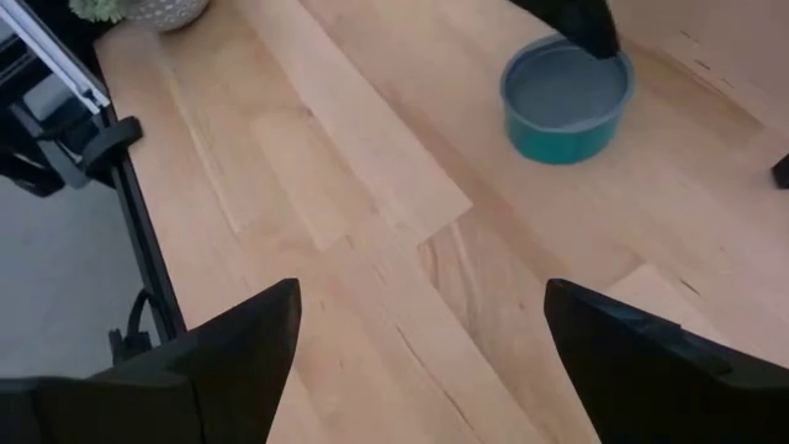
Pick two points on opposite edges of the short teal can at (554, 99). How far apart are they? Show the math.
Actual span ≈ 6.3 cm
Opposite edges: (501, 85), (620, 118)
Apparent span = √((620 - 501)² + (118 - 85)²) = 123 px
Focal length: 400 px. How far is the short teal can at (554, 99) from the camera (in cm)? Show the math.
Distance = focal length × actual span / apparent span = 400 × 6.3 / 123 = 20.5 cm
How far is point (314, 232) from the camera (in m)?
0.257
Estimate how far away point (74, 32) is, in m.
0.403
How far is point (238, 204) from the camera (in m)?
0.284
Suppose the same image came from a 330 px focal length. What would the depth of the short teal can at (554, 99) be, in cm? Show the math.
Distance = focal length × actual span / apparent span = 330 × 6.3 / 123 = 16.9 cm
